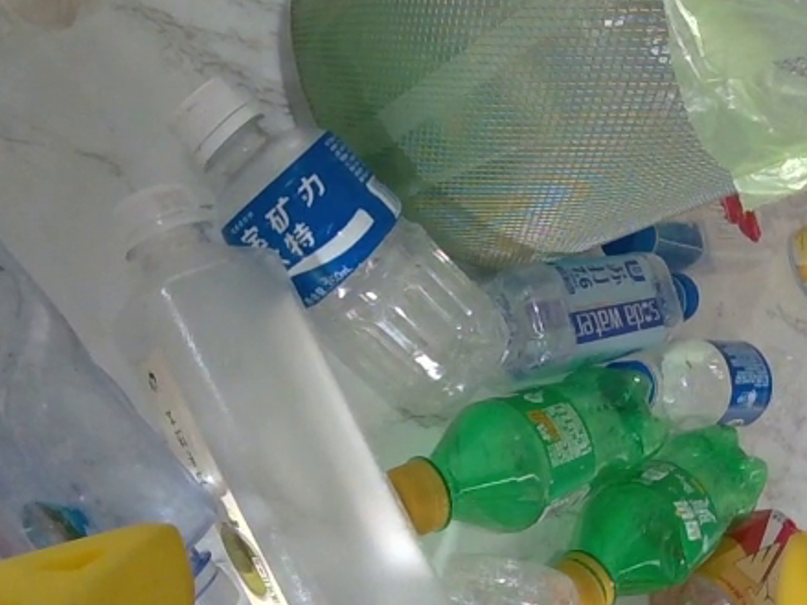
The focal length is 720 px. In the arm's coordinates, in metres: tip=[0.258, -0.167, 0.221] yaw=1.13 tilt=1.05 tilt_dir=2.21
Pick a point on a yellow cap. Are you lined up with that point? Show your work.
Yellow cap: pixel (420, 490)
Spot straight below the gripper: (104, 587)
Error right in the picture ~ 0.102 m
Error up in the picture ~ 0.039 m
Picture right, in the arm's axes = (cos(yaw), sin(yaw)) = (cos(1.13), sin(1.13)) = (0.427, 0.904)
Picture up, in the arm's axes = (-sin(yaw), cos(yaw)) = (-0.904, 0.427)
Move = error right * picture right + error up * picture up = 0.102 * (0.427, 0.904) + 0.039 * (-0.904, 0.427) = (0.008, 0.109) m
New position = tip + move = (0.258, -0.167) + (0.008, 0.109) = (0.266, -0.058) m
Length of the move = sqrt(0.008**2 + 0.109**2) = 0.109 m
Lined up (within 0.02 m)? 0.109 >= 0.02, so no
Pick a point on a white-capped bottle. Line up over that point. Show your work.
White-capped bottle: pixel (342, 591)
Spot straight below the gripper: (104, 587)
Error right in the picture ~ 0.066 m
Error up in the picture ~ 0.000 m
Picture right, in the arm's axes = (cos(yaw), sin(yaw)) = (cos(1.13), sin(1.13)) = (0.427, 0.904)
Picture up, in the arm's axes = (-sin(yaw), cos(yaw)) = (-0.904, 0.427)
Move = error right * picture right + error up * picture up = 0.066 * (0.427, 0.904) + 0.000 * (-0.904, 0.427) = (0.028, 0.060) m
New position = tip + move = (0.258, -0.167) + (0.028, 0.060) = (0.286, -0.107) m
Length of the move = sqrt(0.028**2 + 0.060**2) = 0.066 m
Already lined up (within 0.02 m)? 0.066 >= 0.02, so no
